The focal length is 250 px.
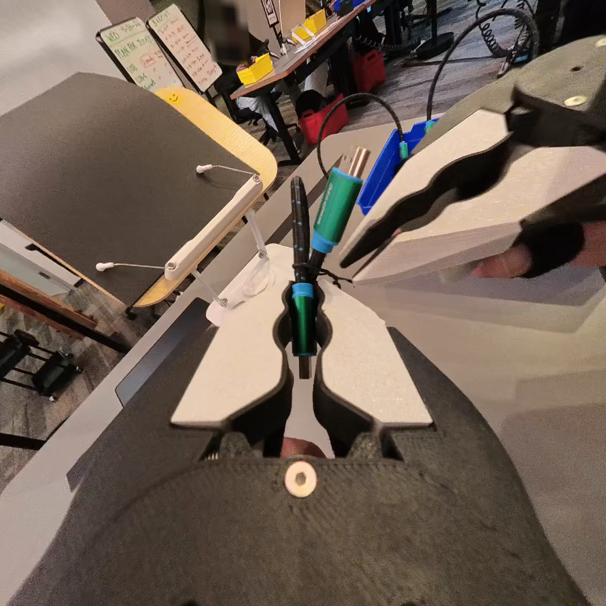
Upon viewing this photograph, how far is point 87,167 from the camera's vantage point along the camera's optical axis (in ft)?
1.23

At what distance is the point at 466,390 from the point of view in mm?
273

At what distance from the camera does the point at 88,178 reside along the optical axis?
368mm

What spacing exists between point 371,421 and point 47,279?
4285 mm

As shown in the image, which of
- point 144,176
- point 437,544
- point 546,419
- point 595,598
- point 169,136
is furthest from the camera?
point 169,136

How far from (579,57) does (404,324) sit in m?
0.27

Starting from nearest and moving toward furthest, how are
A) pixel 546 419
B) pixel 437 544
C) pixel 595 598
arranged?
pixel 437 544 → pixel 595 598 → pixel 546 419

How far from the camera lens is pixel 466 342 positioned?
302 millimetres

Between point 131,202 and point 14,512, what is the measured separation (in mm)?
585

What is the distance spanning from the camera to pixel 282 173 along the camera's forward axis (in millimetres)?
2660

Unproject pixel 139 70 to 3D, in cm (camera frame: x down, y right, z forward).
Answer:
(-103.6, -72.6, 113.3)

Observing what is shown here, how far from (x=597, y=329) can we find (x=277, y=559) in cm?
37.2

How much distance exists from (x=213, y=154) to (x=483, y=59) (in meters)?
3.20

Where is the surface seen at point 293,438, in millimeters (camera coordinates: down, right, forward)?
(171, -12, 321)

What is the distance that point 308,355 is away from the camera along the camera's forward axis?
113 mm

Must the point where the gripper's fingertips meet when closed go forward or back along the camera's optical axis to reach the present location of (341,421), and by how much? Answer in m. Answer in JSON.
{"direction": "back", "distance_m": 0.074}

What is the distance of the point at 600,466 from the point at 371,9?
378.5cm

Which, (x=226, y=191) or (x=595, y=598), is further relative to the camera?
(x=226, y=191)

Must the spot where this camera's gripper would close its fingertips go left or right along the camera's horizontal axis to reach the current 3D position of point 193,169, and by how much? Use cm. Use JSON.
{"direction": "left", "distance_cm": 17.4}

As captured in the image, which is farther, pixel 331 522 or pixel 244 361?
pixel 244 361

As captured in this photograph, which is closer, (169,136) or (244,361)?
(244,361)

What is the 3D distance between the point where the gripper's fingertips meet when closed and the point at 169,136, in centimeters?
42.5

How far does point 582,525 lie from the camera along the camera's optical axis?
19.2cm

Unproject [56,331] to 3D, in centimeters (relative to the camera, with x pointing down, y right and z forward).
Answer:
(30.0, -259.3, 266.9)

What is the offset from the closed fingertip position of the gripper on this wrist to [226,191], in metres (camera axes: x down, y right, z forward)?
(-0.165, -0.121, 0.258)

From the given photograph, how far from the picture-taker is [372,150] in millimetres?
670

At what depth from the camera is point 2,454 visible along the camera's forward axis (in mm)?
1758
